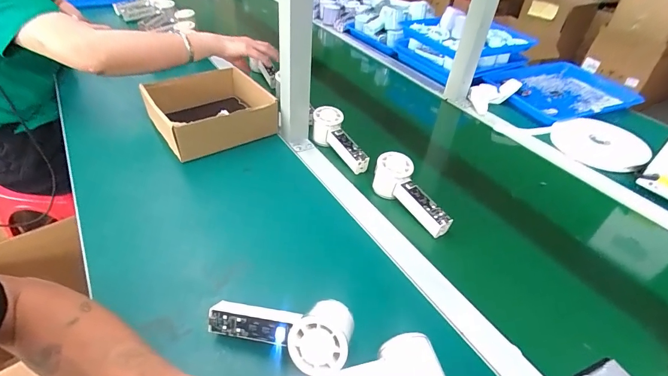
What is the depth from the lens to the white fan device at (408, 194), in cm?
56.5
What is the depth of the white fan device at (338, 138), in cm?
65.9
